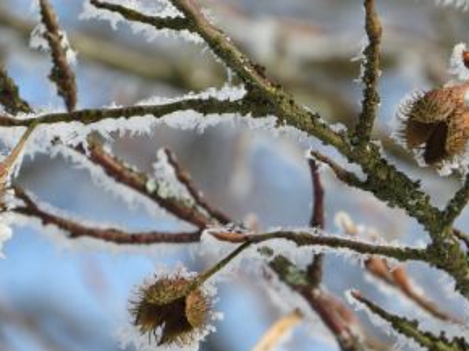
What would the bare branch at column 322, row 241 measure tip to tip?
about 2.2 inches

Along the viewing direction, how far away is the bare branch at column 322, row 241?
about 15.5 inches

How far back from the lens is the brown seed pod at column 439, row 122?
about 15.2 inches

